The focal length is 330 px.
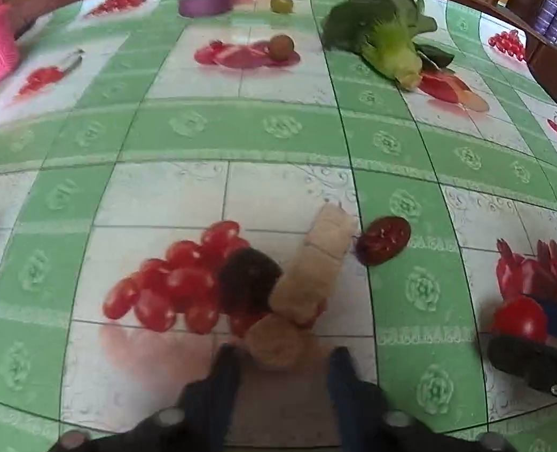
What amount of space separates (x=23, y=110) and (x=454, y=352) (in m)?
0.355

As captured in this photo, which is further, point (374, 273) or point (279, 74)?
point (279, 74)

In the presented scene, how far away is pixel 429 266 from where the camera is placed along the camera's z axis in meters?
0.153

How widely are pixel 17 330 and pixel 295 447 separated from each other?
0.138 meters

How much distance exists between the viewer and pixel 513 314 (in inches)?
4.45

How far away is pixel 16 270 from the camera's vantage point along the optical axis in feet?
0.431

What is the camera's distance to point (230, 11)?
32.1 cm

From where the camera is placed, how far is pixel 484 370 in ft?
0.409

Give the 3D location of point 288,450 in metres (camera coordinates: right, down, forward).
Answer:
(0.004, 0.084, 0.103)

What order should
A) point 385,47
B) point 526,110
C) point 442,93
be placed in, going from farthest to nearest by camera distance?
point 526,110, point 442,93, point 385,47

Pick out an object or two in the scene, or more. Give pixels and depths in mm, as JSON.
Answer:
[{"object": "red date", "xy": [383, 240], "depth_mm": 142}, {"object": "dark round fruit", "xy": [247, 278], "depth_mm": 120}, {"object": "bok choy", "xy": [386, 30], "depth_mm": 230}]

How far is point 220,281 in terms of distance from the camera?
0.127 m

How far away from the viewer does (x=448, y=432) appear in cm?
10.9

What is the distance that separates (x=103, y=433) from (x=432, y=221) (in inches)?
7.57

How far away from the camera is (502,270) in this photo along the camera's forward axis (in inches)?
6.21

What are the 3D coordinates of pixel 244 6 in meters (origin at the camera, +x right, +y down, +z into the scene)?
(-0.041, -0.269, 0.332)

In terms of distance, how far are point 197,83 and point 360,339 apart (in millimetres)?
203

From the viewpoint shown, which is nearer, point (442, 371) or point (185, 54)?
point (442, 371)
